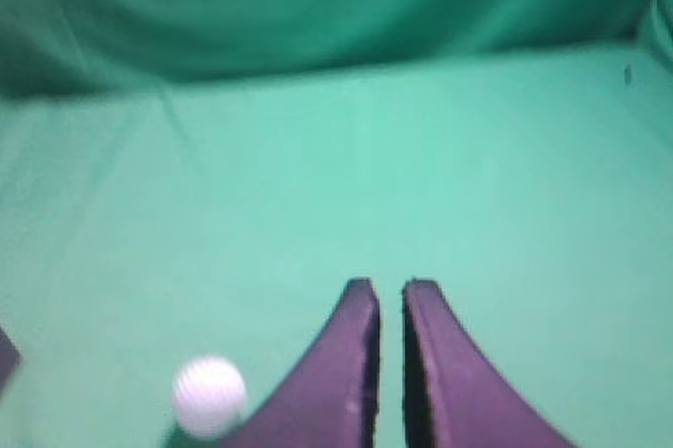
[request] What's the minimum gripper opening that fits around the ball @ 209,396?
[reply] Approx. 0.04 m.
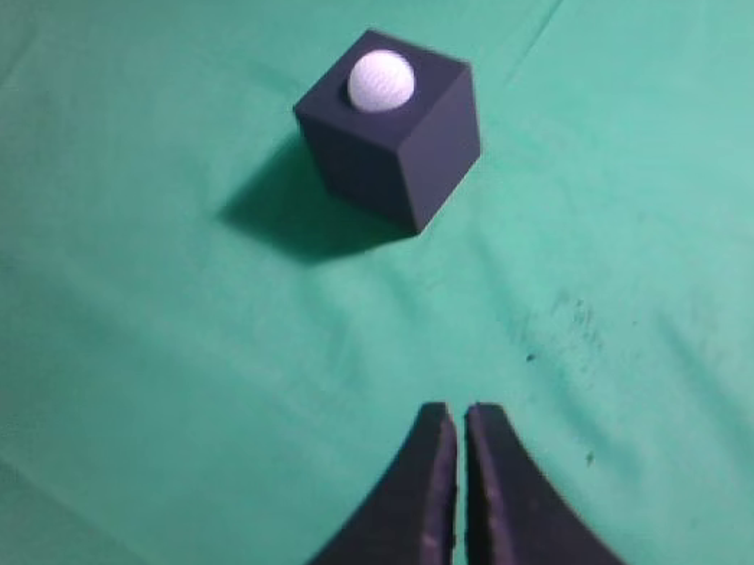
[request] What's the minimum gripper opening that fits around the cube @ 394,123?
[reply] Approx. 0.12 m.
